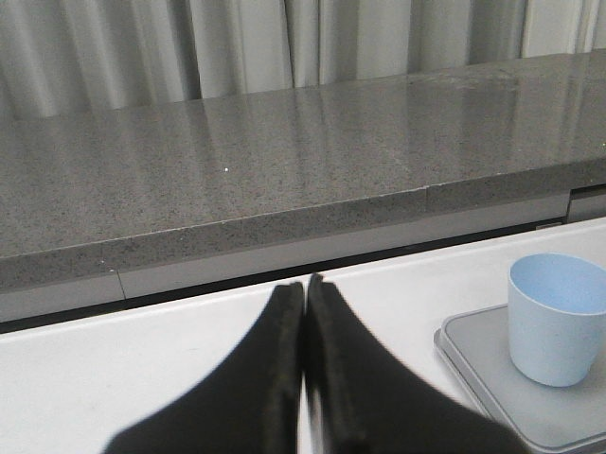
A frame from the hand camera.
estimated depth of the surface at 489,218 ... 620mm
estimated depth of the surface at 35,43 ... 945mm
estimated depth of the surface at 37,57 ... 957mm
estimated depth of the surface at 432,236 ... 612mm
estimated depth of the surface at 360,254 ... 599mm
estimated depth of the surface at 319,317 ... 99mm
